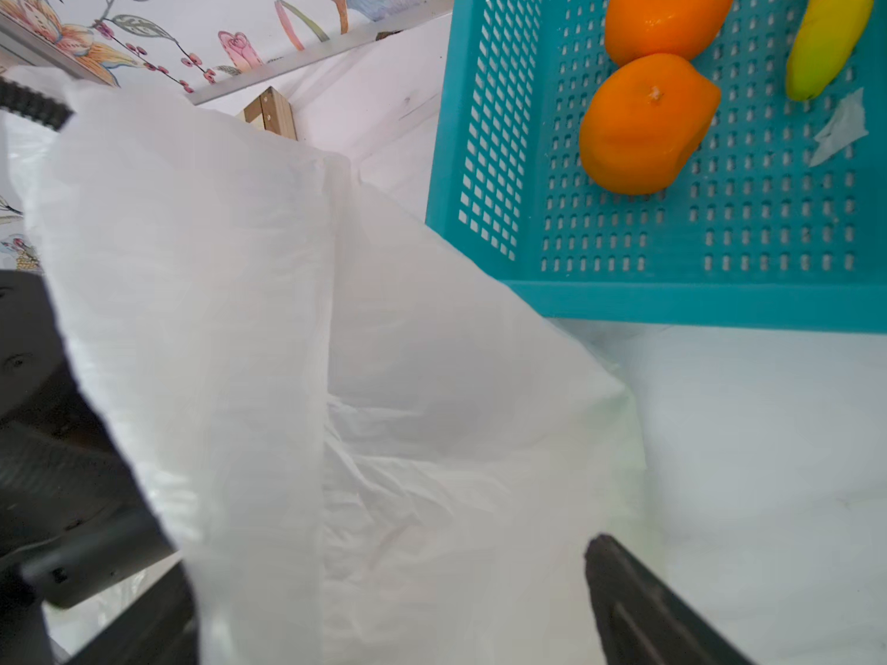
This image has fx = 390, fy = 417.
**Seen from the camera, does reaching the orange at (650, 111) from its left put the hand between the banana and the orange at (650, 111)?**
No.

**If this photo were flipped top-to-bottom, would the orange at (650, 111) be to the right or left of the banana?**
Left.

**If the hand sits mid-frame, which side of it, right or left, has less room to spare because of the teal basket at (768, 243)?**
Right.

